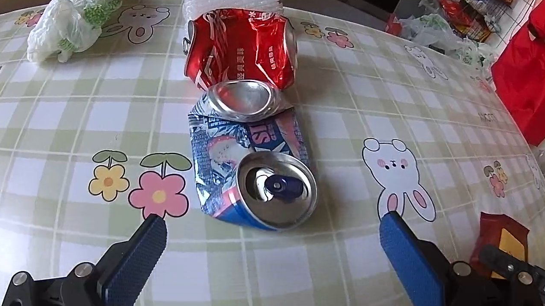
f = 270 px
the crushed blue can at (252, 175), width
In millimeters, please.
84 millimeters
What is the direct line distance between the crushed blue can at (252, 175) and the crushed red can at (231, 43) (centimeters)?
13.0 centimeters
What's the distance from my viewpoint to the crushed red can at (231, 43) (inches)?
8.9 inches
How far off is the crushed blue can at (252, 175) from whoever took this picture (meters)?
0.158 meters
